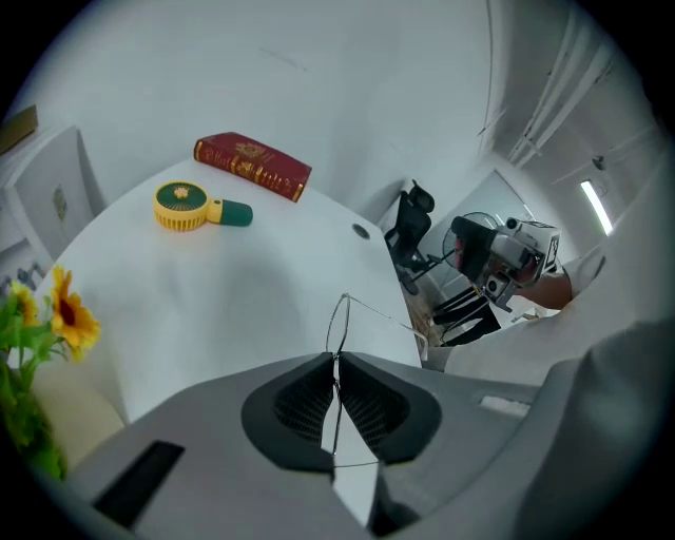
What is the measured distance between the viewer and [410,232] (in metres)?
1.420

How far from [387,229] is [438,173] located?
36.73 inches

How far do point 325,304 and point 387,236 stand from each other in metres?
1.714

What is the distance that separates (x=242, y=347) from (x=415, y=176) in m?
1.714

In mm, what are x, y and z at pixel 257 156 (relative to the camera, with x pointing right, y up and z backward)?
(-196, 281, -317)

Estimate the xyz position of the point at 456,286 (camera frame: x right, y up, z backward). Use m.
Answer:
(2.337, -0.305, -2.742)

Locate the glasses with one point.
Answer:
(340, 323)

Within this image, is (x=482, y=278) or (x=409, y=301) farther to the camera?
(x=409, y=301)

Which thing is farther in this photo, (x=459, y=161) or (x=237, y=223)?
(x=459, y=161)

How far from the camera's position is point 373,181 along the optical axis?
3.460 ft

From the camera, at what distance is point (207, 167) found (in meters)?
0.260

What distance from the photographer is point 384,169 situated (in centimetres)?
98.8

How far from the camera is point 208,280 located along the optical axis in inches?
6.33

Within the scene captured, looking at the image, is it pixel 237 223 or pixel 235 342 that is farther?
pixel 237 223

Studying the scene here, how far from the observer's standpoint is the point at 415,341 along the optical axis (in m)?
0.316

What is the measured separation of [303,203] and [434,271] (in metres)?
3.322

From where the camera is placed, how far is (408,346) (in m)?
0.295

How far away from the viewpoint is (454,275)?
108.69 inches
